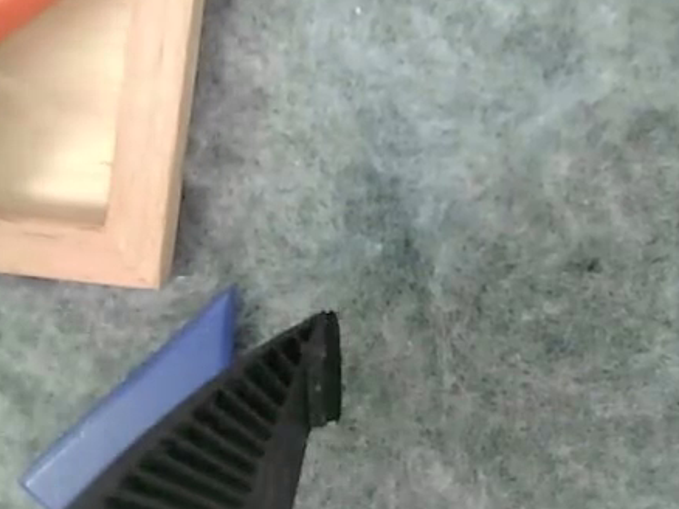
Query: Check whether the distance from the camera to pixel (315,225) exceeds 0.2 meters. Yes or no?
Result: No
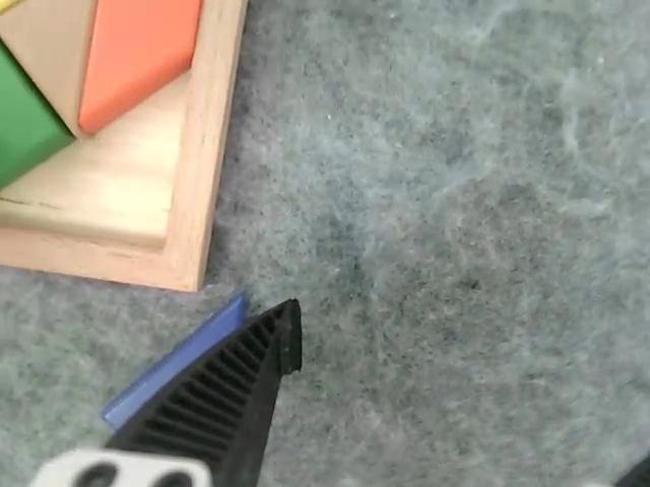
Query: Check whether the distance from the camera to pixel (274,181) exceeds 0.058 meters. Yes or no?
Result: Yes
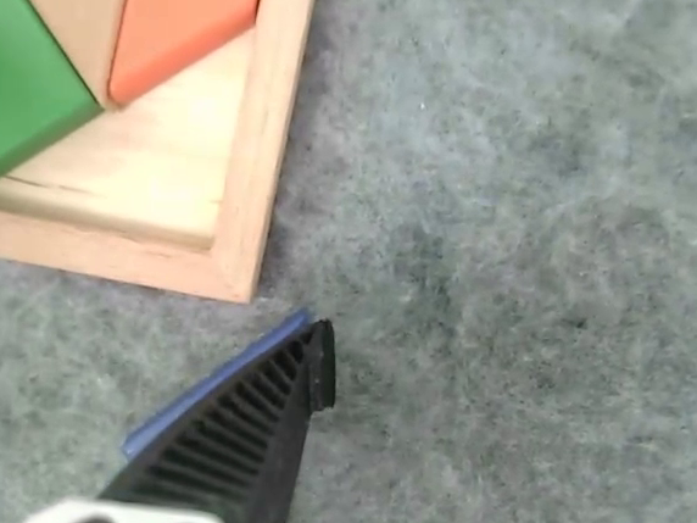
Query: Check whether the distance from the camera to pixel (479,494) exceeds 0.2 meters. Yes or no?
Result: No
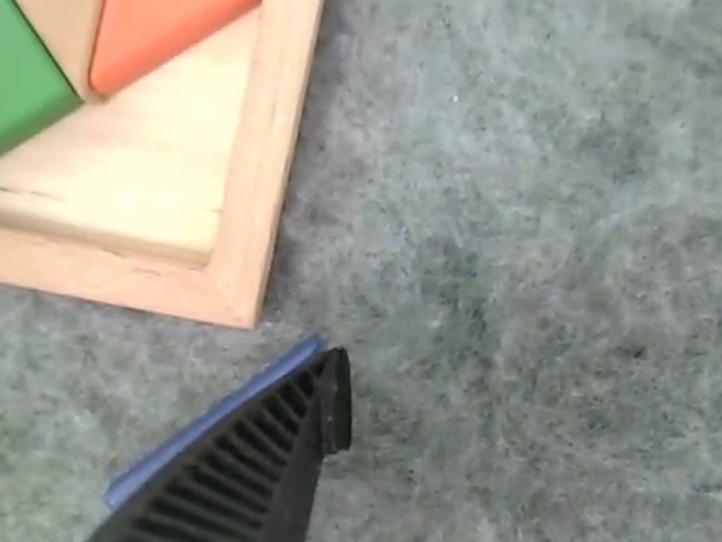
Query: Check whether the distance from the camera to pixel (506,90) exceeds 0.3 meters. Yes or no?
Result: No
